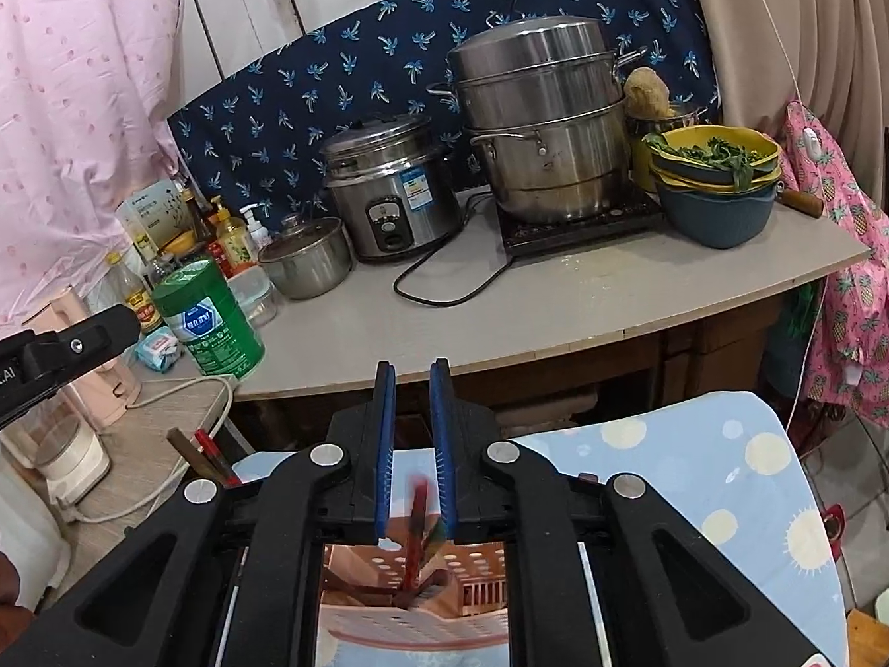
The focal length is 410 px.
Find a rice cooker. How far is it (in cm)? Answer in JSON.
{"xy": [387, 180], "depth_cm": 72.5}
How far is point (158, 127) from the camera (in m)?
0.956
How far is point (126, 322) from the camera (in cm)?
14.3
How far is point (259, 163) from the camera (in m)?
1.054
